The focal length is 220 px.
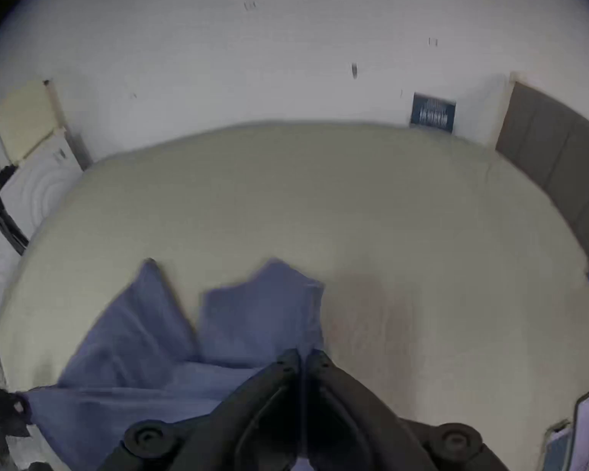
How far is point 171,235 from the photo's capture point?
350mm

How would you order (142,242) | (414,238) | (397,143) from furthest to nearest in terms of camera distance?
1. (397,143)
2. (142,242)
3. (414,238)

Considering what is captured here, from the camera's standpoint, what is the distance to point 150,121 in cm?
80.6

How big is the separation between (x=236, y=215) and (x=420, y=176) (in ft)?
1.233

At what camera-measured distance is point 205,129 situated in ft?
2.660

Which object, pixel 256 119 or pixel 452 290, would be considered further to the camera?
pixel 256 119

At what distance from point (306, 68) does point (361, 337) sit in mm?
803

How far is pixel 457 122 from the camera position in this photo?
0.607 metres

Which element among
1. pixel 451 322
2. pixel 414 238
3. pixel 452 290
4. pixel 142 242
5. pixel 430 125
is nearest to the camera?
pixel 451 322

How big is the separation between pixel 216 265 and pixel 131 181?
0.533 m

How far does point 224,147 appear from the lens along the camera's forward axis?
592mm

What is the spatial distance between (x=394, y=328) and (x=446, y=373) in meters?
0.082

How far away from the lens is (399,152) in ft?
1.587

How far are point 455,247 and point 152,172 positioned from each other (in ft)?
2.546

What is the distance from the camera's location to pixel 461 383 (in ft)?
0.481

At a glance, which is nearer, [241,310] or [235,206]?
[241,310]

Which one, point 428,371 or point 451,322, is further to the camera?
point 451,322

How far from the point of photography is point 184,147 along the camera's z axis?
67.1 cm

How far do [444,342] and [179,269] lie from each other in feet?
1.204

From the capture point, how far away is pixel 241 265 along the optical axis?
28.9 cm

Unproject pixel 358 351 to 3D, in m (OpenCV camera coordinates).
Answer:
(0.065, 0.120, 0.196)

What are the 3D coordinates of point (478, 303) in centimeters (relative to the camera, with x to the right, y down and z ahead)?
(23.7, 8.1, 20.2)

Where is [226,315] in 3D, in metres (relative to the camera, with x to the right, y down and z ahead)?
(-0.078, 0.088, 0.226)
